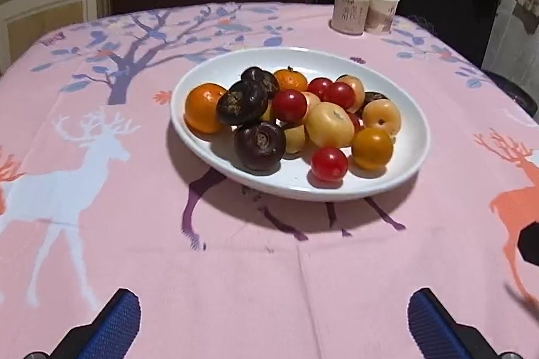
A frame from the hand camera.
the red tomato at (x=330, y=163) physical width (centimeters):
3.0
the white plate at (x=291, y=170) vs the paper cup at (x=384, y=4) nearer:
white plate
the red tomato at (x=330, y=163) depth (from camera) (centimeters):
25.5
